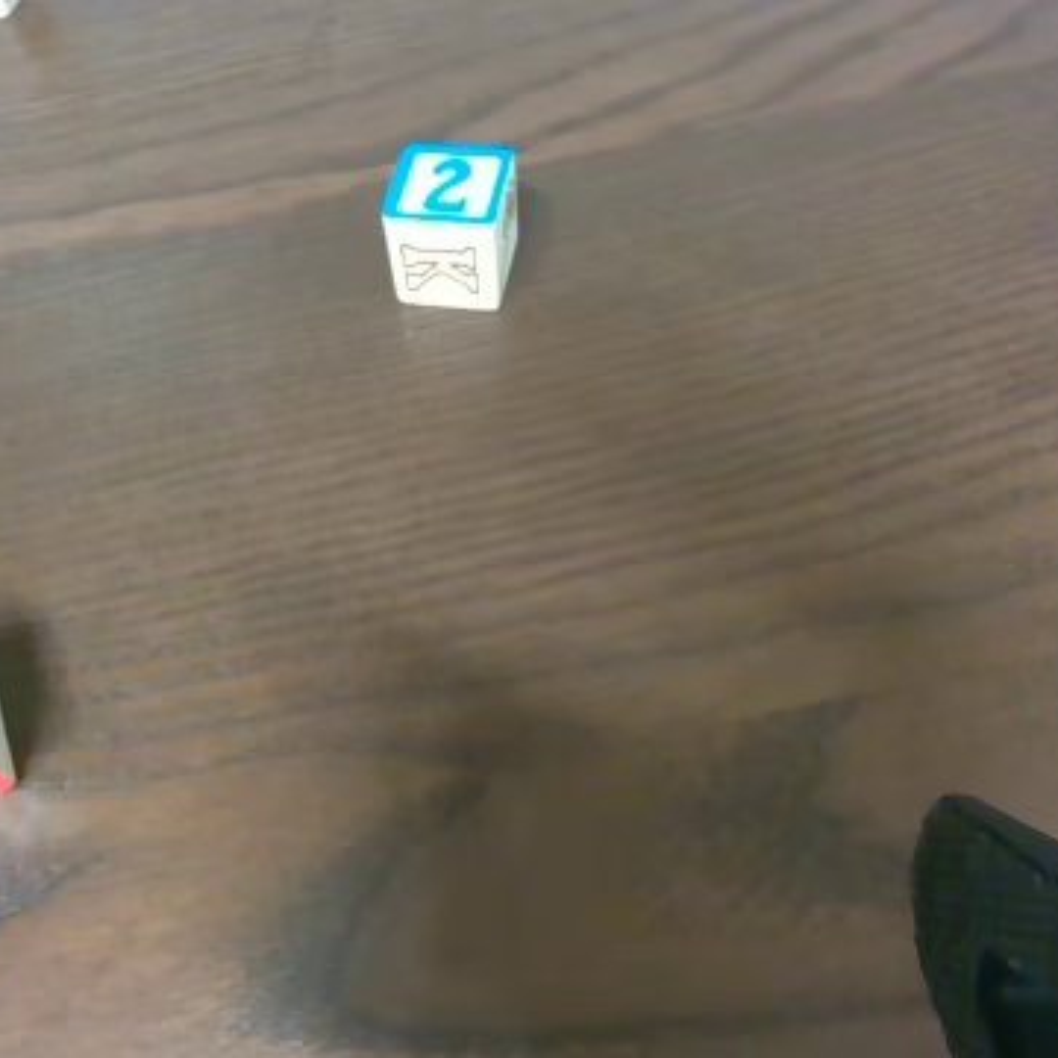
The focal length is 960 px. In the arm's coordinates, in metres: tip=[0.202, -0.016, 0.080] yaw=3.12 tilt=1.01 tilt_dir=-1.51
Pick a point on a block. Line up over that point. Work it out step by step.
Block: pixel (448, 210)
Going straight down, the gripper lands at: (494, 994)
Gap right in the image ≈ -0.006 m
Gap up in the image ≈ 0.170 m
Image right, in the arm's axes = (cos(yaw), sin(yaw)) = (cos(3.12), sin(3.12)) = (-1.000, 0.022)
Image up, in the arm's axes = (-sin(yaw), cos(yaw)) = (-0.022, -1.000)
Move = gap right × image right + gap up × image up = -0.006 × (-1.000, 0.022) + 0.170 × (-0.022, -1.000) = (0.002, -0.170) m
Goal = tip + move = (0.202, -0.016) + (0.002, -0.170) = (0.204, -0.186) m
Distance to move = √(0.002² + (-0.170)²) = 0.170 m
Lined up already (within 0.02 m)? 0.170 ≥ 0.02, so no
